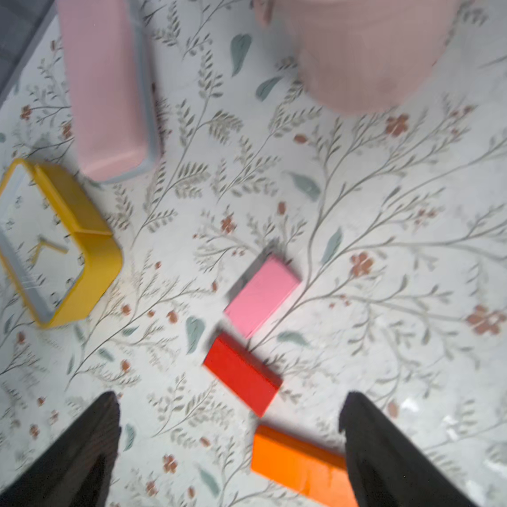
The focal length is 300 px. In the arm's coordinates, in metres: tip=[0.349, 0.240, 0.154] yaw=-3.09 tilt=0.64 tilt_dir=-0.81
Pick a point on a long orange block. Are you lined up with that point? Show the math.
Long orange block: pixel (288, 459)
Going straight down, the gripper lands at: (320, 311)
Error right in the picture: about -0.020 m
Error up in the picture: about -0.103 m
Picture right, in the arm's axes = (cos(yaw), sin(yaw)) = (cos(-3.09), sin(-3.09)) = (-0.999, -0.052)
Picture up, in the arm's axes = (-sin(yaw), cos(yaw)) = (0.052, -0.999)
Move = error right * picture right + error up * picture up = -0.020 * (-0.999, -0.052) + (-0.103) * (0.052, -0.999) = (0.015, 0.104) m
New position = tip + move = (0.349, 0.240) + (0.015, 0.104) = (0.364, 0.344) m
Length of the move = sqrt(0.015^2 + 0.104^2) = 0.105 m
Lined up (within 0.02 m)? 0.105 >= 0.02, so no
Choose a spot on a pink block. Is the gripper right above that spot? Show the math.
Pink block: pixel (264, 293)
Going straight down, the gripper lands at: (320, 311)
Error right in the picture: about -0.038 m
Error up in the picture: about 0.012 m
Picture right, in the arm's axes = (cos(yaw), sin(yaw)) = (cos(-3.09), sin(-3.09)) = (-0.999, -0.052)
Picture up, in the arm's axes = (-sin(yaw), cos(yaw)) = (0.052, -0.999)
Move = error right * picture right + error up * picture up = -0.038 * (-0.999, -0.052) + 0.012 * (0.052, -0.999) = (0.039, -0.010) m
New position = tip + move = (0.349, 0.240) + (0.039, -0.010) = (0.388, 0.230) m
Length of the move = sqrt(0.039^2 + (-0.010)^2) = 0.040 m
Lined up (within 0.02 m)? 0.040 >= 0.02, so no
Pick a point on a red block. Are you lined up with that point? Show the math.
Red block: pixel (235, 366)
Going straight down, the gripper lands at: (320, 311)
Error right in the picture: about -0.063 m
Error up in the picture: about -0.044 m
Picture right, in the arm's axes = (cos(yaw), sin(yaw)) = (cos(-3.09), sin(-3.09)) = (-0.999, -0.052)
Picture up, in the arm's axes = (-sin(yaw), cos(yaw)) = (0.052, -0.999)
Move = error right * picture right + error up * picture up = -0.063 * (-0.999, -0.052) + (-0.044) * (0.052, -0.999) = (0.061, 0.047) m
New position = tip + move = (0.349, 0.240) + (0.061, 0.047) = (0.410, 0.287) m
Length of the move = sqrt(0.061^2 + 0.047^2) = 0.077 m
Lined up (within 0.02 m)? 0.077 >= 0.02, so no
